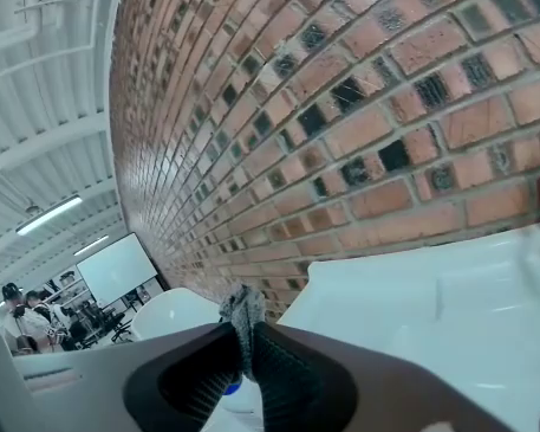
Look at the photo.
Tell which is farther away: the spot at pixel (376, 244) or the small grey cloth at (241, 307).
The spot at pixel (376, 244) is deeper.
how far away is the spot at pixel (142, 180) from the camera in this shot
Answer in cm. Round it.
Estimated at 110 centimeters.
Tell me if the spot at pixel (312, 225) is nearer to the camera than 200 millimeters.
No.
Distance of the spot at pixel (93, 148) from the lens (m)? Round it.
1.64 meters.
